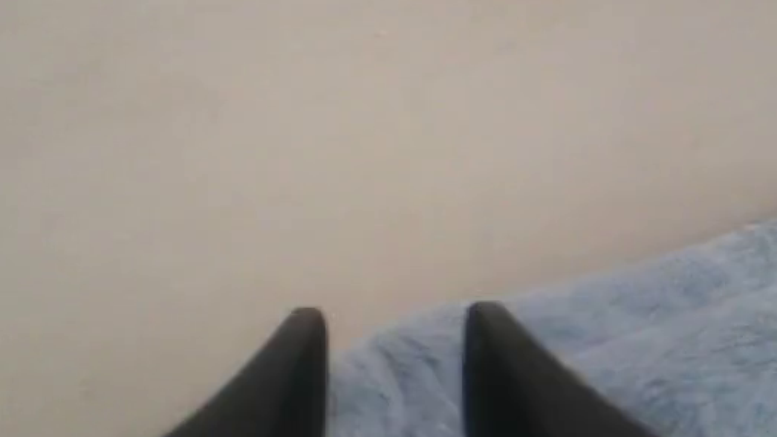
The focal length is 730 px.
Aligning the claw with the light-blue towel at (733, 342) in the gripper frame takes 96 millimetres to the right and 42 millimetres down.
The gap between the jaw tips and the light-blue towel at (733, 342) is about 134 millimetres.
